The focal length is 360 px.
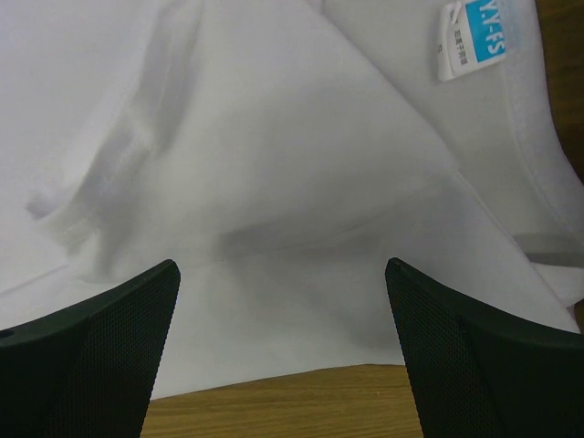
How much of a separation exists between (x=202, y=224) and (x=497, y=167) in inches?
5.33

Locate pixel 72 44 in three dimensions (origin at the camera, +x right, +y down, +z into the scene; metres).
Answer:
(-0.105, -0.083, 0.167)

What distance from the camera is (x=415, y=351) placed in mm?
115

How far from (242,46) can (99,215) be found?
116 millimetres

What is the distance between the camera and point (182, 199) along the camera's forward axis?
177 mm

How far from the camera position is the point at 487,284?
152mm

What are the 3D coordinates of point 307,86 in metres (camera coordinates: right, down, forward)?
(0.005, -0.057, 0.151)

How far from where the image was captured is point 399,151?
0.493ft

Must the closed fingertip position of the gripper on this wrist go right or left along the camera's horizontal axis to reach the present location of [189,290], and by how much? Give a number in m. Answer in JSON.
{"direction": "left", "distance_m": 0.050}

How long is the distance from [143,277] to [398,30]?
0.133m

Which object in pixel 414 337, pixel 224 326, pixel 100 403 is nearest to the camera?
pixel 100 403

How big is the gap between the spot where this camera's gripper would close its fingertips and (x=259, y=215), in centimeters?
3.3

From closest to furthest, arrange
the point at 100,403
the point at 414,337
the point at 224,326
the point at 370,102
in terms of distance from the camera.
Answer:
1. the point at 100,403
2. the point at 414,337
3. the point at 370,102
4. the point at 224,326

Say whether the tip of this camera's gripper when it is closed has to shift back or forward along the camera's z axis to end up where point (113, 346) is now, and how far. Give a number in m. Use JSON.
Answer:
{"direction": "back", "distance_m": 0.052}

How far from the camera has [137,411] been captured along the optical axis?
0.364 ft

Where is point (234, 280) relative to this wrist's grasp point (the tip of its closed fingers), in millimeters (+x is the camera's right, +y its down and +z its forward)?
(-24, 11, 35)

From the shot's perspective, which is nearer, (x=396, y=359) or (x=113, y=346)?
(x=113, y=346)

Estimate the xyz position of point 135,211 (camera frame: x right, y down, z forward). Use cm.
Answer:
(-8.2, -0.5, 18.5)

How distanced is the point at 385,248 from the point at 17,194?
7.91 inches

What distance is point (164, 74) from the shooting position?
6.37 inches

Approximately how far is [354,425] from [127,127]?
0.195 m

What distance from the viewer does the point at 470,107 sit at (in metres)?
0.140

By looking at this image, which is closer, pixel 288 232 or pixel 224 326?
pixel 288 232

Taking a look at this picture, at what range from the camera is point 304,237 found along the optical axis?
0.170 meters

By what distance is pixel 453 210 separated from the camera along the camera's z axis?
15.0 centimetres

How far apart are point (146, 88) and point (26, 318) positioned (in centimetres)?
16.8

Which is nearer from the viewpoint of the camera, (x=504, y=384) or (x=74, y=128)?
(x=504, y=384)
